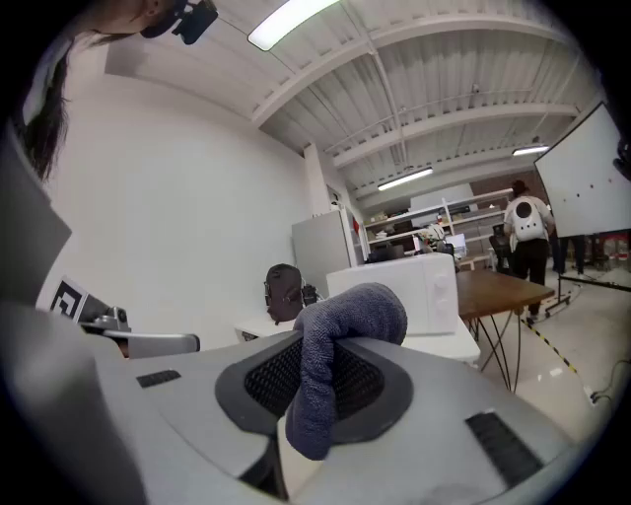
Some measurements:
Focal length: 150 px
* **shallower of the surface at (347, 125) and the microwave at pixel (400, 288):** The microwave at pixel (400, 288)
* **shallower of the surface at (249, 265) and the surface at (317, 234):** The surface at (249, 265)
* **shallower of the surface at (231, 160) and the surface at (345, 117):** The surface at (231, 160)
